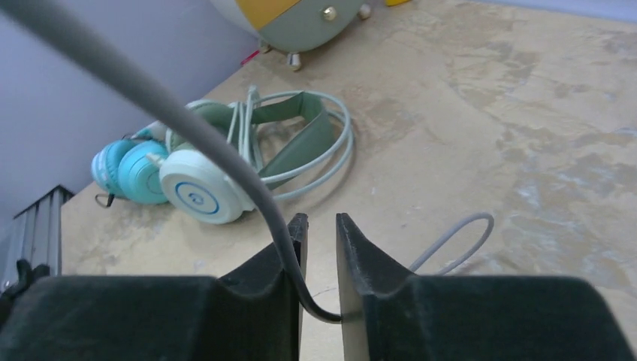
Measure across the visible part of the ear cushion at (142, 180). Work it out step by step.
Real span ≈ 7.9 cm
Endpoints: (142, 203), (143, 142)
Span in the image = sqrt((143 - 142)^2 + (203 - 142)^2) = 61 px
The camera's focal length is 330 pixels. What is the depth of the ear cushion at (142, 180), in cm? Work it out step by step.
Distance = focal length * real span / span in the image = 330 * 7.9 / 61 = 42.7 cm
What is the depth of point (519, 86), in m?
0.35
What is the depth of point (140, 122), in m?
0.62
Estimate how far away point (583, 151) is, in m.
0.28
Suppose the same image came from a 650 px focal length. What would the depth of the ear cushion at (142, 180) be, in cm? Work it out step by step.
Distance = focal length * real span / span in the image = 650 * 7.9 / 61 = 84.2 cm
